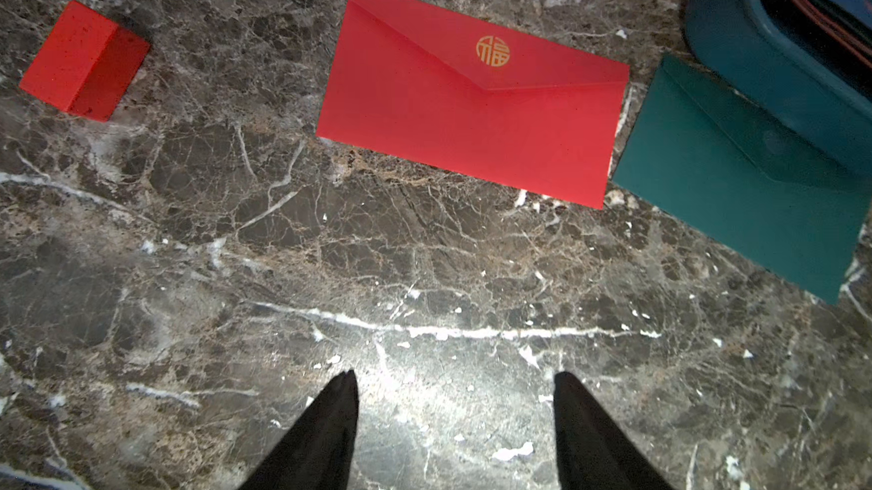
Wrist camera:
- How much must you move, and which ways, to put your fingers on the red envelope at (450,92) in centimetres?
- 0.3 centimeters to the right, then 4.0 centimeters up, then 19.5 centimeters forward
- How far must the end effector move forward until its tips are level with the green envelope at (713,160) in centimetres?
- 19.3 centimeters
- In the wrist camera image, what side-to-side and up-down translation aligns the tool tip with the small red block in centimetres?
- 21.3 centimeters to the left, then 6.6 centimeters up
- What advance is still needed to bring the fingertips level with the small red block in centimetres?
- 15.0 centimeters
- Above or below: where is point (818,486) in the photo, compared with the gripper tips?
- below
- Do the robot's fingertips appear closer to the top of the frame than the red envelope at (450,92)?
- no
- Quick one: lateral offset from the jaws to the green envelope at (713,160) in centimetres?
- 21.7 centimeters to the right
